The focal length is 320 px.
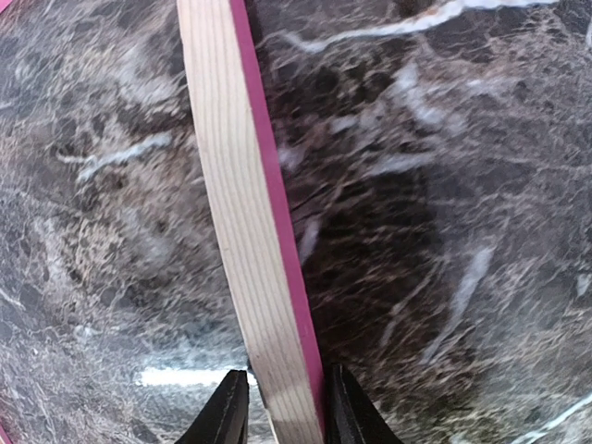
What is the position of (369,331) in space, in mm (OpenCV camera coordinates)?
(25, 34, 92)

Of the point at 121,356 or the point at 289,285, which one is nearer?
the point at 289,285

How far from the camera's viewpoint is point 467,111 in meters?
0.079

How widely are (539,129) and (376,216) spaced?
61mm

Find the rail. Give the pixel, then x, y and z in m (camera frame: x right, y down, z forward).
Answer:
(242, 222), at (-0.011, 0.000, 0.079)

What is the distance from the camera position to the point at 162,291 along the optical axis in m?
0.105

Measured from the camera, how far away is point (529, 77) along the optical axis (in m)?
0.072

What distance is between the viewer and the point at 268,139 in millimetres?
84

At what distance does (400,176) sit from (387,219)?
0.042ft

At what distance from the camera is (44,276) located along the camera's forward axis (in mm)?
119

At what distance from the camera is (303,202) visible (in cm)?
9.1

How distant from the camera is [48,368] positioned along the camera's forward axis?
129mm

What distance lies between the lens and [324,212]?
0.297ft

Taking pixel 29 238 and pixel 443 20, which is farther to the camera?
pixel 29 238

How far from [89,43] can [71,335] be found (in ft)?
0.431

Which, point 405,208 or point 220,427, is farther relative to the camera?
point 405,208

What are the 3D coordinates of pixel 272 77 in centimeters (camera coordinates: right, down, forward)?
(-0.5, -4.4, 8.9)

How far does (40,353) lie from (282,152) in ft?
0.557
